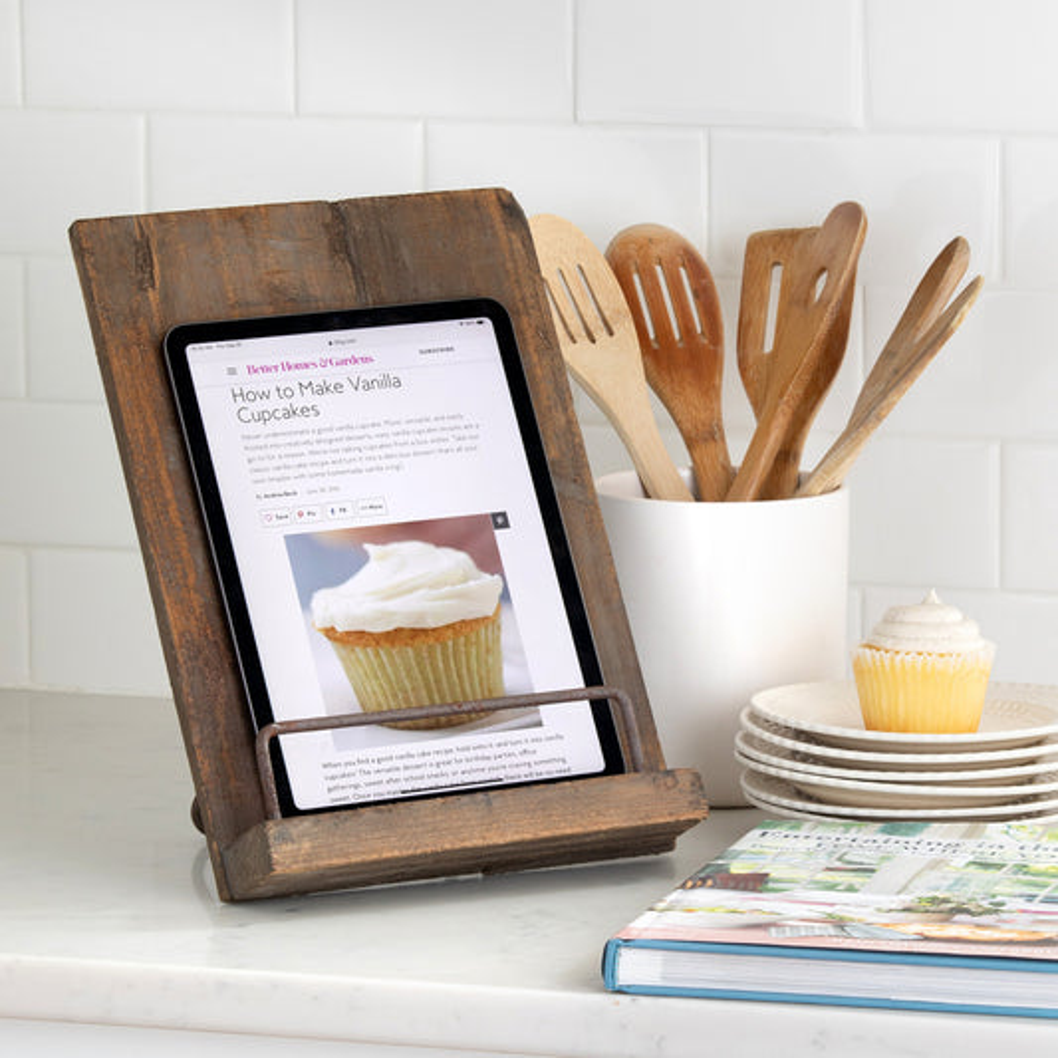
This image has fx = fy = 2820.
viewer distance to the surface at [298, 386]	1.37 m.
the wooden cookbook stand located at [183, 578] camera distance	1.33 m.
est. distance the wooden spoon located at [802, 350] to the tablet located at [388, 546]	0.29 m.
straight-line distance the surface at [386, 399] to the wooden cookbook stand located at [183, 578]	0.14 m.
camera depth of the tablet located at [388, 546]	1.35 m.
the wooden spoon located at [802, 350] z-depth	1.52 m.
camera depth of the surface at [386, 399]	1.38 m.
